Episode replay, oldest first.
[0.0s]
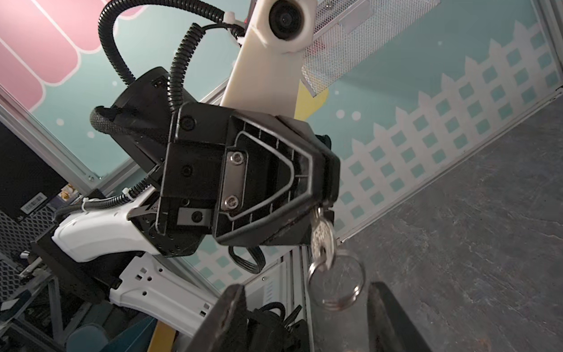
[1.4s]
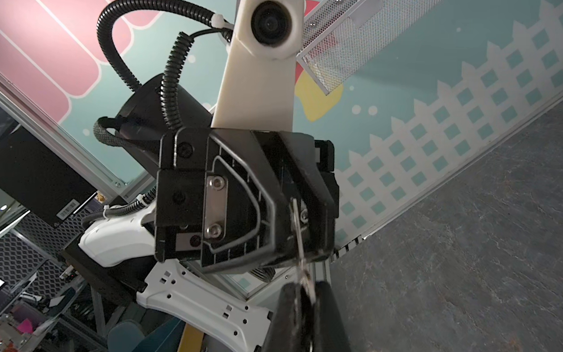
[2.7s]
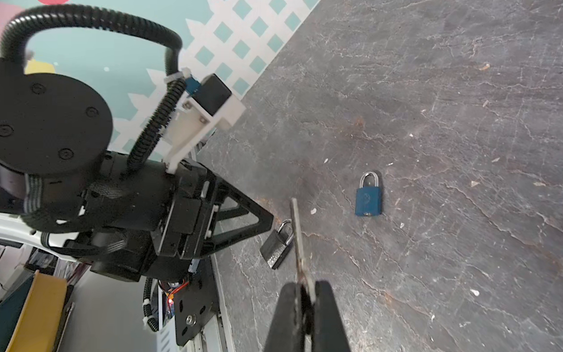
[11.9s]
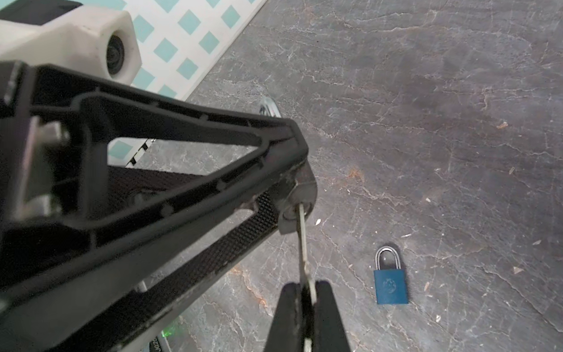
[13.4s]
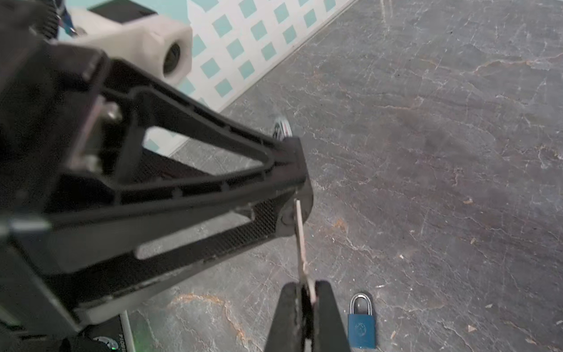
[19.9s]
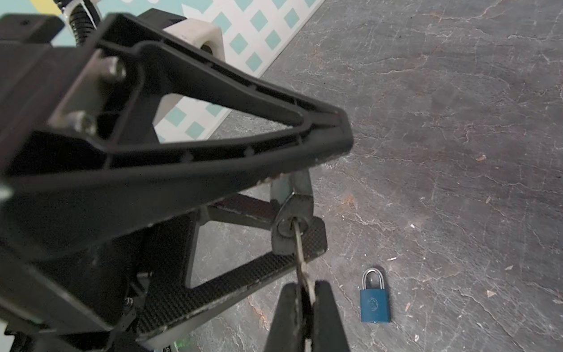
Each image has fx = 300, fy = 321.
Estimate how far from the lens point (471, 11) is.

34.0 centimetres

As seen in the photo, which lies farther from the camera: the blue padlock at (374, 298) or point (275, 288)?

point (275, 288)

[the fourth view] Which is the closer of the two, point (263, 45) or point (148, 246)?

point (148, 246)

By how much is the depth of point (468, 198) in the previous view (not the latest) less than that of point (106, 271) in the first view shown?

14.3 centimetres

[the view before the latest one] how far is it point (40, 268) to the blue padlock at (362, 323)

26.9 centimetres

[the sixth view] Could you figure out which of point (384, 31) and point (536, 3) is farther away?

point (384, 31)

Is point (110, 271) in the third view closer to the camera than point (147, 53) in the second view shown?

yes

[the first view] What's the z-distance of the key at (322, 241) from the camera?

12.0 centimetres

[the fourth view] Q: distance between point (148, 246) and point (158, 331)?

4.4 centimetres

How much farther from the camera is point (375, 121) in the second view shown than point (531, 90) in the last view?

38.4 centimetres

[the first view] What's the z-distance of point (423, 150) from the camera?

69.9 centimetres

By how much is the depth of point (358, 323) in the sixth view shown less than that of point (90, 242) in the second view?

12.7 centimetres

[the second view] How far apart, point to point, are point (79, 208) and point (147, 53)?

48.0 centimetres

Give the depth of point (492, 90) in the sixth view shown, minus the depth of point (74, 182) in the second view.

-56.5 centimetres

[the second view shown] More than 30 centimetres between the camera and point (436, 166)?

yes

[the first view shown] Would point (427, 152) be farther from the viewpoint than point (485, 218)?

yes

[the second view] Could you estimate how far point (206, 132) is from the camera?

15.8 centimetres

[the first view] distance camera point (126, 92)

22.4 centimetres

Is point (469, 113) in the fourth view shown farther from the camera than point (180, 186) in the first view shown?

yes

